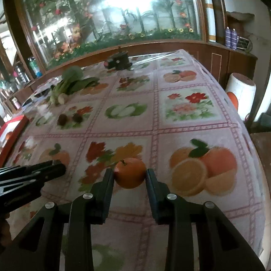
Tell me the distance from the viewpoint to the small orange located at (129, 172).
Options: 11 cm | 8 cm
11 cm
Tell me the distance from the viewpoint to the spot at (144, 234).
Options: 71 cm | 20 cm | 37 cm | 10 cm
10 cm
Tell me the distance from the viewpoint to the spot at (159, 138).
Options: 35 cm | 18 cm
18 cm
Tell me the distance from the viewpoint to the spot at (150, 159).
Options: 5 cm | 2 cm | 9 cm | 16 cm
16 cm
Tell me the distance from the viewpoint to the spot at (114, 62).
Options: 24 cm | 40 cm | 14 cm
40 cm
